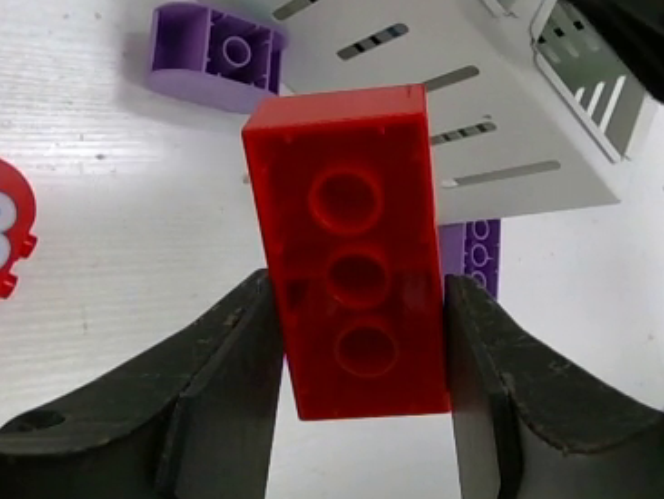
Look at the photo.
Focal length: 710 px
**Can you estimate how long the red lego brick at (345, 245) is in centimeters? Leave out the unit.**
6.8

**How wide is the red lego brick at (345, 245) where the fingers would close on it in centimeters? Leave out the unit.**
3.3

